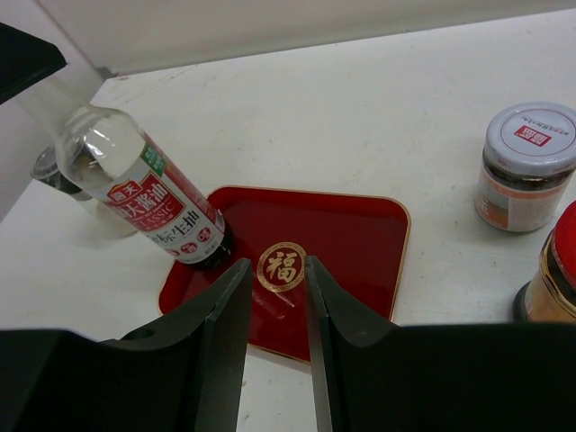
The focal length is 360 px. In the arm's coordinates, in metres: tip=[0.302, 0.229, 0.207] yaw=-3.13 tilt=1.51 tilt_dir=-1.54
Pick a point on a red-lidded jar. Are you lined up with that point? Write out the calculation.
Red-lidded jar: at (546, 299)
Spot straight below the gripper: (360, 367)
Error right in the image ≈ 0.120 m
Error up in the image ≈ 0.004 m
Image right, in the arm's axes = (cos(yaw), sin(yaw)) = (cos(-3.13), sin(-3.13)) = (-1.000, -0.012)
Image up, in the arm's axes = (-sin(yaw), cos(yaw)) = (0.012, -1.000)
Move = error right × image right + error up × image up = 0.120 × (-1.000, -0.012) + 0.004 × (0.012, -1.000) = (-0.120, -0.005) m
Target = tip + move = (0.302, 0.229) + (-0.120, -0.005) = (0.182, 0.224) m
Distance to move = √((-0.120)² + (-0.005)²) = 0.120 m
Lined up (within 0.02 m)? 0.120 ≥ 0.02, so no
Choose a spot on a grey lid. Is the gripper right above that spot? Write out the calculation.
Grey lid: at (531, 139)
Spot straight below the gripper: (360, 367)
Error right in the image ≈ 0.152 m
Error up in the image ≈ 0.113 m
Image right, in the arm's axes = (cos(yaw), sin(yaw)) = (cos(-3.13), sin(-3.13)) = (-1.000, -0.012)
Image up, in the arm's axes = (-sin(yaw), cos(yaw)) = (0.012, -1.000)
Move = error right × image right + error up × image up = 0.152 × (-1.000, -0.012) + 0.113 × (0.012, -1.000) = (-0.151, -0.115) m
Target = tip + move = (0.302, 0.229) + (-0.151, -0.115) = (0.151, 0.114) m
Distance to move = √((-0.151)² + (-0.115)²) = 0.190 m
Lined up (within 0.02 m)? 0.190 ≥ 0.02, so no
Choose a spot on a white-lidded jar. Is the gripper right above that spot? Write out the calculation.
White-lidded jar: at (528, 157)
Spot straight below the gripper: (360, 367)
Error right in the image ≈ 0.145 m
Error up in the image ≈ 0.098 m
Image right, in the arm's axes = (cos(yaw), sin(yaw)) = (cos(-3.13), sin(-3.13)) = (-1.000, -0.012)
Image up, in the arm's axes = (-sin(yaw), cos(yaw)) = (0.012, -1.000)
Move = error right × image right + error up × image up = 0.145 × (-1.000, -0.012) + 0.098 × (0.012, -1.000) = (-0.144, -0.100) m
Target = tip + move = (0.302, 0.229) + (-0.144, -0.100) = (0.158, 0.129) m
Distance to move = √((-0.144)² + (-0.100)²) = 0.175 m
Lined up (within 0.02 m)? 0.175 ≥ 0.02, so no
